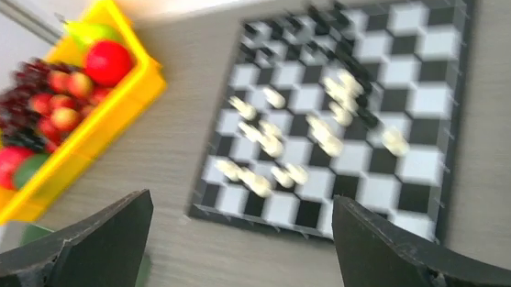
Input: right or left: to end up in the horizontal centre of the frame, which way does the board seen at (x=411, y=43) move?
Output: left
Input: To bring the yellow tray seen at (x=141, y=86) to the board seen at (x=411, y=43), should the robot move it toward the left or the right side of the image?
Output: right
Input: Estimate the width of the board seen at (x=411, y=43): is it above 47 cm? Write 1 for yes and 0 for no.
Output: 0
